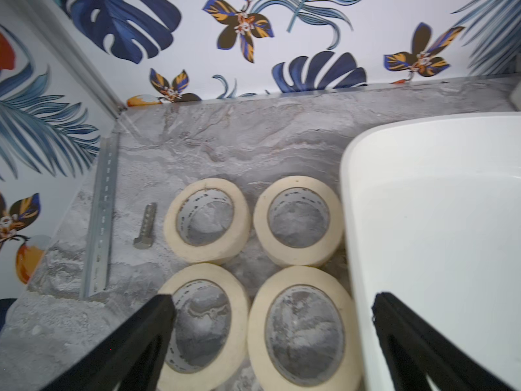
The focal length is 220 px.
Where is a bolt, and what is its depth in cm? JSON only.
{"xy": [144, 224], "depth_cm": 32.7}
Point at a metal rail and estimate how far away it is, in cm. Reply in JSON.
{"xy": [103, 219], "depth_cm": 35.3}
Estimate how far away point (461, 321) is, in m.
0.233
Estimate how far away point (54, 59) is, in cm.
40.2
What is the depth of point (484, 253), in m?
0.265
